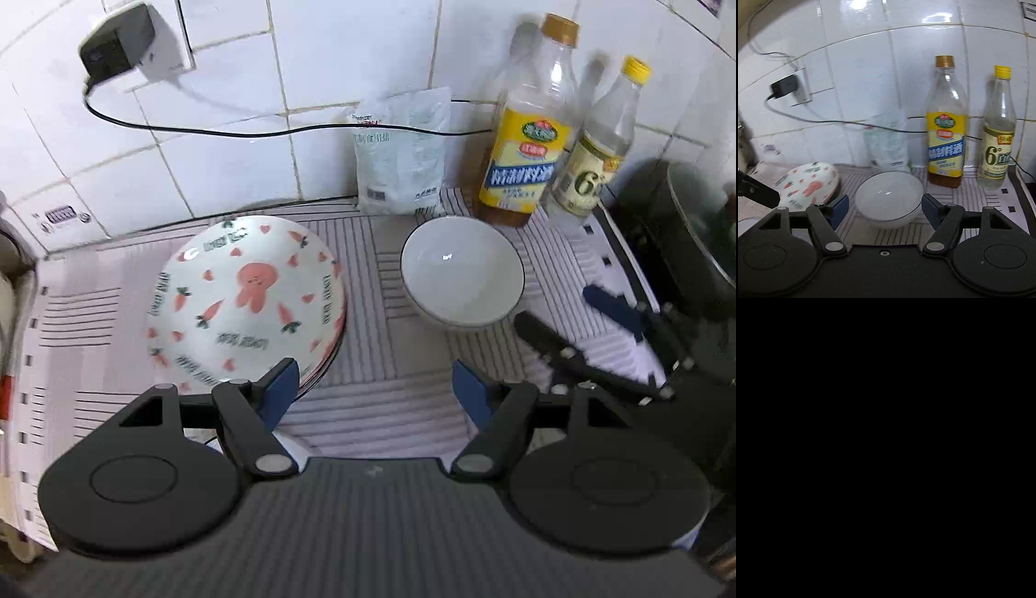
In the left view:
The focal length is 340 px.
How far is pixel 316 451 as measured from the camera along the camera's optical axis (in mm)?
272

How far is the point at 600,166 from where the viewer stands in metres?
0.312

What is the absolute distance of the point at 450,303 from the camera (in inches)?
13.16

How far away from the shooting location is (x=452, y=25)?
248mm

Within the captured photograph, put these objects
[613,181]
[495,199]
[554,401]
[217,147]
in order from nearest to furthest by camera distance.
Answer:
1. [554,401]
2. [217,147]
3. [495,199]
4. [613,181]

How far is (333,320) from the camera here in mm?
291

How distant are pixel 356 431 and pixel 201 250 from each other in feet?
0.785

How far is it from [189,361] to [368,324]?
177mm

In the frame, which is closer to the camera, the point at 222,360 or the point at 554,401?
the point at 554,401

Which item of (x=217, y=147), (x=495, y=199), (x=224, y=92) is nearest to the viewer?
(x=224, y=92)

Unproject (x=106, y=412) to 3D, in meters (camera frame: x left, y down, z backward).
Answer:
(0.290, 0.142, -0.274)

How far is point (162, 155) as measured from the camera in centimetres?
31.8

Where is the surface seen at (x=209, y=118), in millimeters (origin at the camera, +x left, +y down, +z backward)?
(166, -170, -295)

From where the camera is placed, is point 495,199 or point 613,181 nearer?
point 495,199

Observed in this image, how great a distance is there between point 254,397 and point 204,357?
0.228 meters

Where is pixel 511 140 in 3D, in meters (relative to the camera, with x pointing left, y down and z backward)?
(-0.139, -0.143, -0.300)

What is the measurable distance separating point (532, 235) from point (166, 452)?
1.424 ft

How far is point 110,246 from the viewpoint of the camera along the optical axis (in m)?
0.376

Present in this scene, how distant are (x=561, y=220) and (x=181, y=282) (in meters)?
0.467

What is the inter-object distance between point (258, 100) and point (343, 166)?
133 millimetres

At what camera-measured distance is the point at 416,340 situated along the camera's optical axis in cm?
32.9

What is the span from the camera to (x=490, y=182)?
35.5 centimetres

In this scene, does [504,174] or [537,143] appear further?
[504,174]
